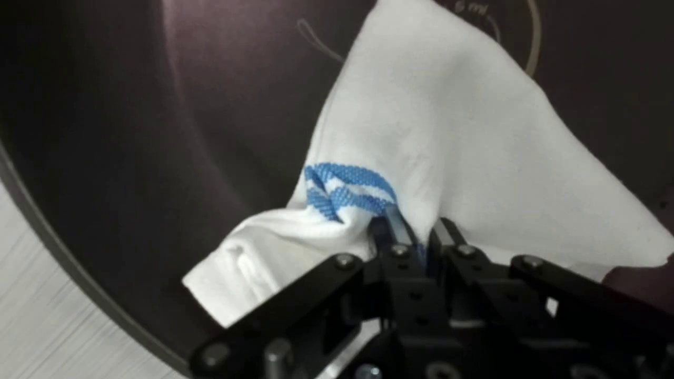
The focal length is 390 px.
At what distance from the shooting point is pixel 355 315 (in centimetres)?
12.1

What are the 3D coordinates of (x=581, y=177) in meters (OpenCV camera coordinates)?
(0.098, -0.005, 0.156)

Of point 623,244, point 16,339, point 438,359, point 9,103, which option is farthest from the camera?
point 16,339

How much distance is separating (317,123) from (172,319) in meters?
0.099

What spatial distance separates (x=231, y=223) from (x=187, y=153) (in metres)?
0.037

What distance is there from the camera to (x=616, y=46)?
145 mm

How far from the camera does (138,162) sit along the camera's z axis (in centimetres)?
16.2

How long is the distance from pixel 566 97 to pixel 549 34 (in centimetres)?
2.6

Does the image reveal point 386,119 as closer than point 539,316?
No

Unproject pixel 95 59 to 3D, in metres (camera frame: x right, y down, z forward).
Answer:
(-0.092, -0.050, 0.145)

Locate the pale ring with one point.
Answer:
(536, 36)

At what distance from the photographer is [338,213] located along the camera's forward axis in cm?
16.0

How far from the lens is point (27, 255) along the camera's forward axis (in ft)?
0.663

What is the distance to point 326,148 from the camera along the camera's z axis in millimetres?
160

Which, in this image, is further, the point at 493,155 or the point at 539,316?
the point at 493,155

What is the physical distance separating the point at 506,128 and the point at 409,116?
4.1 centimetres

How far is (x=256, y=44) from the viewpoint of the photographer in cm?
15.1

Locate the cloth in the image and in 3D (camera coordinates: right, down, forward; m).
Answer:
[400, 115], at (0.025, -0.030, 0.155)

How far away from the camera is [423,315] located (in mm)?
91
